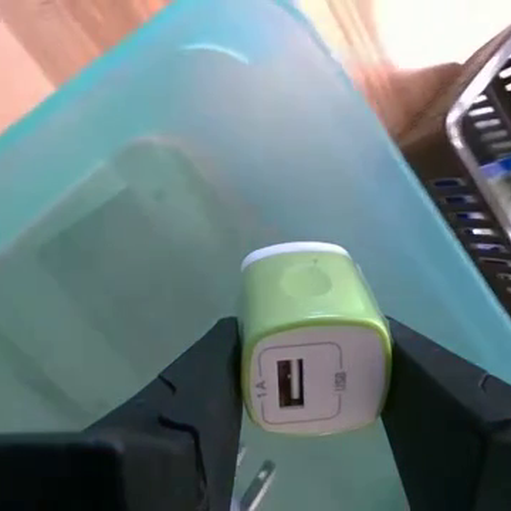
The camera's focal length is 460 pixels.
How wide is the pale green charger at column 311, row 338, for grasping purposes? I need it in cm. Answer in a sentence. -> The physical width of the pale green charger at column 311, row 338 comes out to 2.8 centimetres.
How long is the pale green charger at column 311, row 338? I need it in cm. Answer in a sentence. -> A ruler laid along the pale green charger at column 311, row 338 would read about 4.1 centimetres.
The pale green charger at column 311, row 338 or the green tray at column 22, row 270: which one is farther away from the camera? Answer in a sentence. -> Ranking the pale green charger at column 311, row 338 and the green tray at column 22, row 270 by depth, the farther comes out as the green tray.
